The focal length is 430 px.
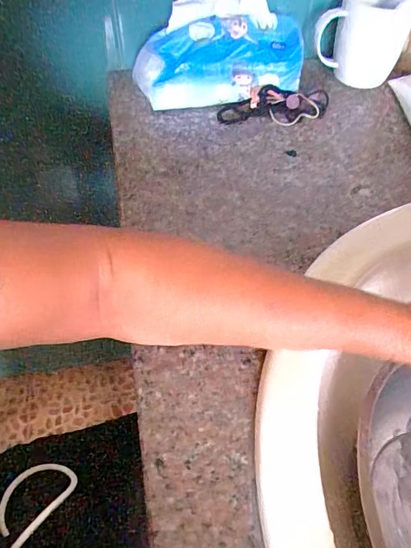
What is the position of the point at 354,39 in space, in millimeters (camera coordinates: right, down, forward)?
(180, -283, 526)

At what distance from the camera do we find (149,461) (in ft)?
0.922

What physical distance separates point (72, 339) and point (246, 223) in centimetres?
19.9

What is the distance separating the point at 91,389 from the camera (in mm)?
1121

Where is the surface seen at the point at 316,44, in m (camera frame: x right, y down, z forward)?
(0.136, -0.280, 0.535)

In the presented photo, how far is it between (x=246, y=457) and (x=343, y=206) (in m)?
0.265

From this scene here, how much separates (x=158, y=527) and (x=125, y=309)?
139mm

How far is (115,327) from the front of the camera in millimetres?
311

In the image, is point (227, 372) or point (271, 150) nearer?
point (227, 372)

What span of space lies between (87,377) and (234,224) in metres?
0.848

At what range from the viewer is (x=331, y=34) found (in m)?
0.523

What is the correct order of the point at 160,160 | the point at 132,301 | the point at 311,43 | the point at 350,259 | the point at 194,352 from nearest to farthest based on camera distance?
1. the point at 132,301
2. the point at 194,352
3. the point at 350,259
4. the point at 160,160
5. the point at 311,43

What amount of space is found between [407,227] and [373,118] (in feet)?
0.649

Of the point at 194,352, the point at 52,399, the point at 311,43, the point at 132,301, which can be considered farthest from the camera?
the point at 52,399

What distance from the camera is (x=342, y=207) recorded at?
430 millimetres

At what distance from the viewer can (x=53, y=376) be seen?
112.6 cm

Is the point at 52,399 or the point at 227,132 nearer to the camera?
the point at 227,132

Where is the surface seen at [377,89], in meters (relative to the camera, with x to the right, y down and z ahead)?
(0.226, -0.241, 0.567)

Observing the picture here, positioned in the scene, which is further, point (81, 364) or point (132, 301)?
point (81, 364)

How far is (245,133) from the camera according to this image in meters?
0.503

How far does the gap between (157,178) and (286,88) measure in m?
0.207

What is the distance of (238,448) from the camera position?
28.5 cm

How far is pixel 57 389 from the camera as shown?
1116mm
